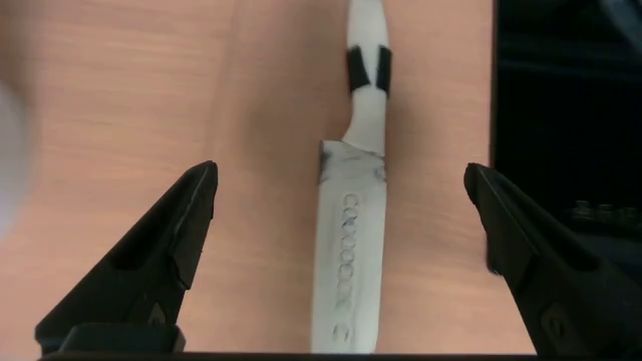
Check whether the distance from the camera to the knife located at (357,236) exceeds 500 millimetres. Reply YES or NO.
NO

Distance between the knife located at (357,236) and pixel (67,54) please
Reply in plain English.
Straight-line distance, the knife located at (357,236) to pixel (67,54): 277 millimetres.

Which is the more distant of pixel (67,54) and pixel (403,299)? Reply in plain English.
Ranking pixel (67,54) and pixel (403,299) by depth, the farther comes out as pixel (67,54).

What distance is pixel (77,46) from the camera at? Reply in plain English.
Looking through the camera, pixel (77,46) is about 268 millimetres away.

